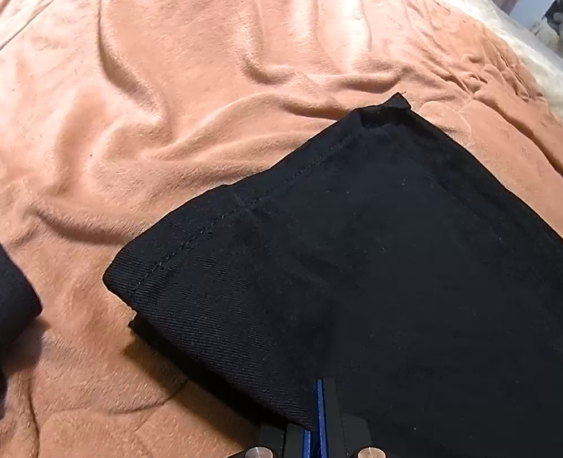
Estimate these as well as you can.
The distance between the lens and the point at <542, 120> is 17.4 inches.
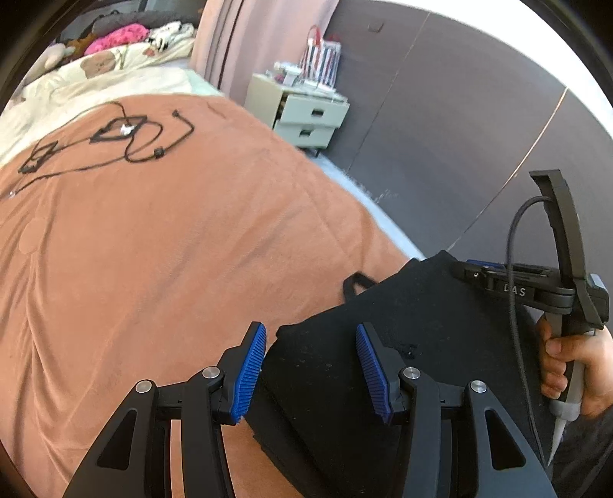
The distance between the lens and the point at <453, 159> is 30.3 inches.
